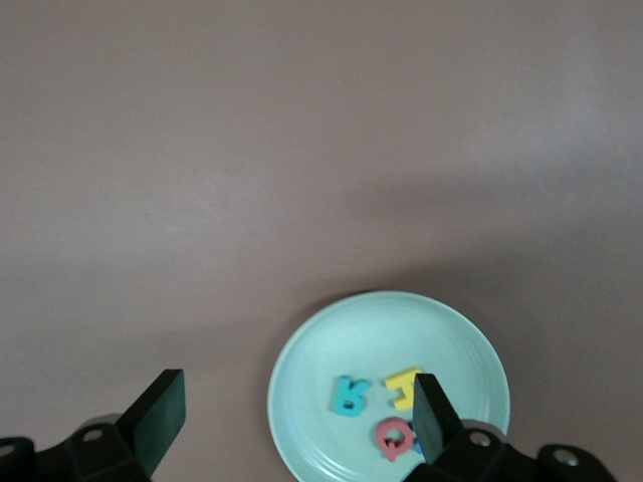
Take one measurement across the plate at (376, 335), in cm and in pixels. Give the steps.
True size ≈ 19.6 cm
Edge pixels: (272, 435), (485, 338)
Size in the image = √((485 − 272)² + (435 − 338)²) = 234 px
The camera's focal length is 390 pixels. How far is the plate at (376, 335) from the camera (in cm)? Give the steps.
Distance = focal length × true size ÷ size in the image = 390 × 19.6 ÷ 234 = 32.7 cm
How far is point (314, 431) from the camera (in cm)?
34.9
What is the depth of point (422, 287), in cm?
34.0
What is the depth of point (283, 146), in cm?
33.1
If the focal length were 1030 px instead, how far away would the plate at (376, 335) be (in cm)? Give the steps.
Distance = focal length × true size ÷ size in the image = 1030 × 19.6 ÷ 234 = 86.3 cm
